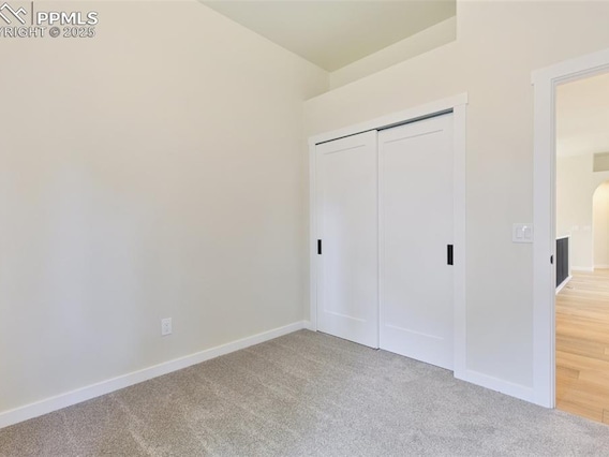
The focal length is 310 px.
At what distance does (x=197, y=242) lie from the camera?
2671 millimetres

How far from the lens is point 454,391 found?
2.13m

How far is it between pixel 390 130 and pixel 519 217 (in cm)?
128

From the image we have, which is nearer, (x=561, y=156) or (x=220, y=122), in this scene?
(x=220, y=122)

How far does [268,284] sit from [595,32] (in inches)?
120

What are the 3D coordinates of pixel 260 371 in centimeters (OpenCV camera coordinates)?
(-36, 115, 248)

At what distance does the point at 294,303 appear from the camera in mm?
3462

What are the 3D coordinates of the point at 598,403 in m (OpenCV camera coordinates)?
(1.89, 1.13, 1.97)

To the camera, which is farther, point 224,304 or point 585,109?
point 585,109

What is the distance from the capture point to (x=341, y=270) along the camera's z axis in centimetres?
322

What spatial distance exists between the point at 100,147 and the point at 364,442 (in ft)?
8.19

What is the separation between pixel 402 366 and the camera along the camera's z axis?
8.31 ft

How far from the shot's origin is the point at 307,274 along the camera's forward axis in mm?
3533

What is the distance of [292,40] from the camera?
325 cm

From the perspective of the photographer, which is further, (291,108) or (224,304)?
(291,108)

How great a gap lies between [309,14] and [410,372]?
325 centimetres

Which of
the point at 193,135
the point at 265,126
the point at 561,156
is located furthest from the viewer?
the point at 561,156

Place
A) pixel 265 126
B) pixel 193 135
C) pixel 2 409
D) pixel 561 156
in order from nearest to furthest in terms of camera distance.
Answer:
pixel 2 409 → pixel 193 135 → pixel 265 126 → pixel 561 156

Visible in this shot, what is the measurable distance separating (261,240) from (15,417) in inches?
81.8

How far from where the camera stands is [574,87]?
11.5ft

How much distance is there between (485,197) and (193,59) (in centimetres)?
259

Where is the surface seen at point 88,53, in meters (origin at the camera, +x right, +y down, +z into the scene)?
(-1.47, -1.20, 2.12)

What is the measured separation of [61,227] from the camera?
202 cm
